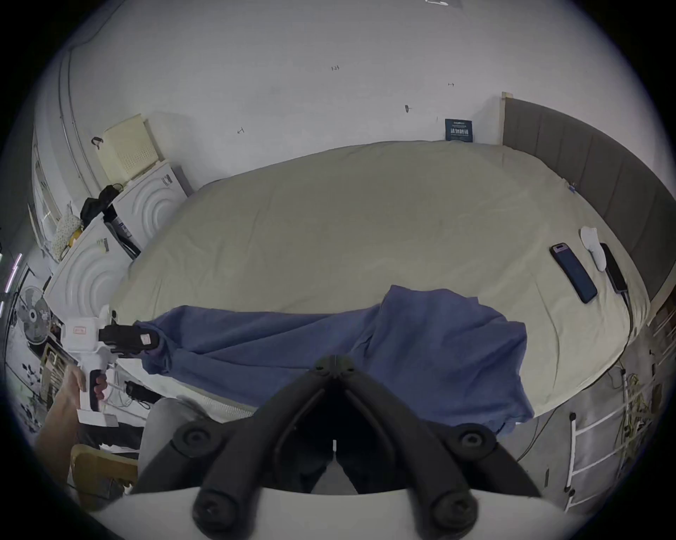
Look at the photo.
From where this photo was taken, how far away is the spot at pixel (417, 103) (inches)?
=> Around 30.5 in
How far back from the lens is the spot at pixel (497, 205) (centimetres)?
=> Around 37.8 cm
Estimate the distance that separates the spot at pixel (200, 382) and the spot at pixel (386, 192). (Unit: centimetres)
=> Around 57.4 cm
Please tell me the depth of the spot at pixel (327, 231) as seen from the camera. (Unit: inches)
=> Around 16.8 in
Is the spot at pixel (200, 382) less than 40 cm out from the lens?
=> Yes
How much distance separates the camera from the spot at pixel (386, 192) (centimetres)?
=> Around 49.9 cm
